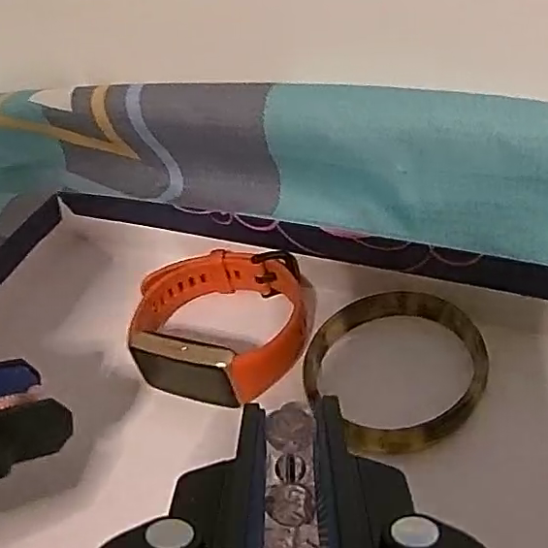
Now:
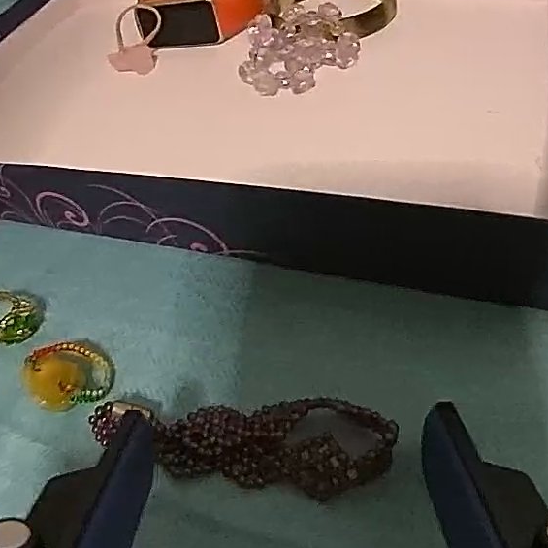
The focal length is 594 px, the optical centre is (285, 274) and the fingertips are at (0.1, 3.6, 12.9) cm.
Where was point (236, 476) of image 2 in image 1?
out of view
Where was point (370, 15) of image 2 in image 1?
[448, 415]
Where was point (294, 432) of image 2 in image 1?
out of view
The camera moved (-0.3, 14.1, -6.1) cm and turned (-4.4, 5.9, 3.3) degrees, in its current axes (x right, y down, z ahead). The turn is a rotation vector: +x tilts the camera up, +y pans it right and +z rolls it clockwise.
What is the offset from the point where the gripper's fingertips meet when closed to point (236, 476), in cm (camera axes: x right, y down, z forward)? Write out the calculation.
Match in image 1: out of view, so can't triangulate
Estimated depth ≈ 13.1 cm
Right of the camera ≈ -1.1 cm
Down from the camera ≈ 4.7 cm
Offset = (right, down, depth) − fingertips = (-1.1, 4.7, 13.1) − (0.1, 3.6, 12.9) = (-1.2, 1.1, 0.2) cm
Between the fingers? maybe
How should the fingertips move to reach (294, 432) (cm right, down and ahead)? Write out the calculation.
Match in image 1: out of view, so can't triangulate
Estimated depth ≈ 13.1 cm
Right of the camera = (x − centre x) × depth / focal length = (294 − 285) × 13.1 / 594 = 0.2 cm
Down from the camera = (y − centre y) × depth / focal length = (432 − 274) × 13.1 / 594 = 3.5 cm
Offset = (right, down, depth) − fingertips = (0.2, 3.5, 13.1) − (0.1, 3.6, 12.9) = (0.1, -0.1, 0.2) cm
Between the fingers? yes
